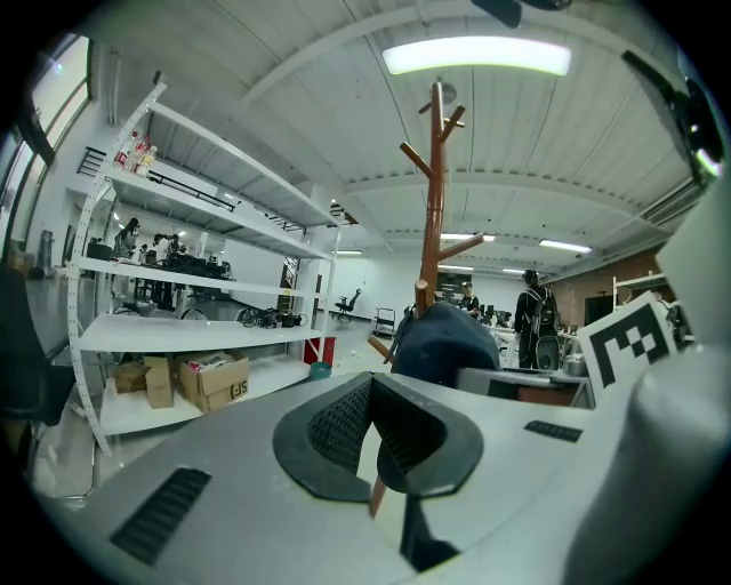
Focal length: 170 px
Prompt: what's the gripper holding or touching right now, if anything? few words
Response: nothing, it looks empty

Prompt: ok so the point at <344, 269> and the rack at <433, 207>, which one is further away from the camera in this shot
Use a full sentence.
Response: Between the point at <344, 269> and the rack at <433, 207>, the more distant from the lens is the point at <344, 269>.

Prompt: does the point at <266, 383> sit further than 0.79 m away from the lens
Yes or no?
Response: yes

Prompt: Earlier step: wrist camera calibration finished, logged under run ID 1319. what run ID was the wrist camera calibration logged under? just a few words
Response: run ID 1319

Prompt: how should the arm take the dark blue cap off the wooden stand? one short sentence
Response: Pinch the fabric gently and lift it clear of the peg before pulling away, so the stand doesn't tip.

Prompt: At what distance from the camera does the point at <500, 282> appear? Use a full sentence.
Response: Along the camera's viewing axis, the point at <500, 282> is 4.62 m out.

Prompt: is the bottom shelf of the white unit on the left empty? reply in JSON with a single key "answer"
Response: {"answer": "no"}

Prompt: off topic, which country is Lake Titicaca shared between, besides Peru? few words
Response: Bolivia

